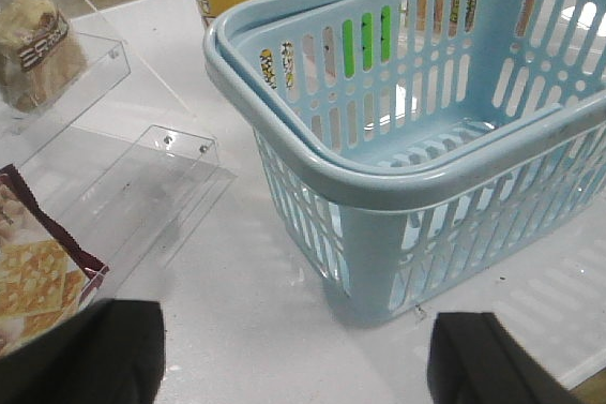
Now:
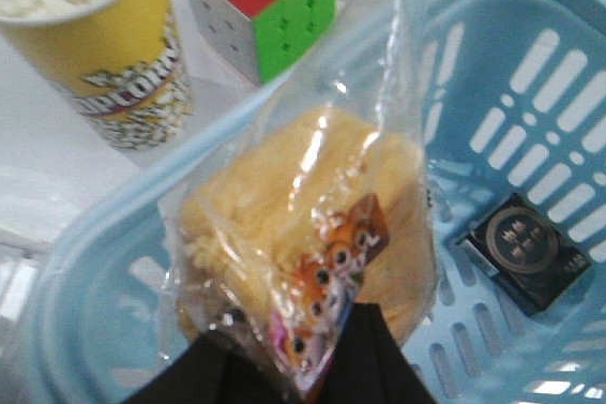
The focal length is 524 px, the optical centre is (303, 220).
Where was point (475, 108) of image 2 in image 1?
[495, 65]
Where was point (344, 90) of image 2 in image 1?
out of view
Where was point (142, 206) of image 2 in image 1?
[276, 5]
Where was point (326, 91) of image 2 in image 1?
out of view
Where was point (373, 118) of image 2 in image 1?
out of view
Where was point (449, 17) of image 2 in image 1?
out of view
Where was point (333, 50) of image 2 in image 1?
out of view
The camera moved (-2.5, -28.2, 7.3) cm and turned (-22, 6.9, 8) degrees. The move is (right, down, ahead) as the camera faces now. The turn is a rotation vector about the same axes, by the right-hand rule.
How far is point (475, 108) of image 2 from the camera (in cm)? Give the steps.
Same point in image 1: (495, 65)
Lens distortion: small
Without the rotation = (495, 65) rotated by (22, -6.9, -8) degrees = (418, -212)
Disparity in y = -212 - 108 = -320 px
Pixels from centre = -212 - 220 = -432 px
Depth = (focal length * move down - pixels from centre * move ahead) / disparity = (524 * (-28.2) - (-432) * 7.3) / (-320) = (-14776.8 - (-3153.6)) / (-320) = -11623.2 / (-320) = 36.3 cm
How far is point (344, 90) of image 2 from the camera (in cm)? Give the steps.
Same point in image 1: out of view, so can't triangulate
Depth ~ 12.7 cm
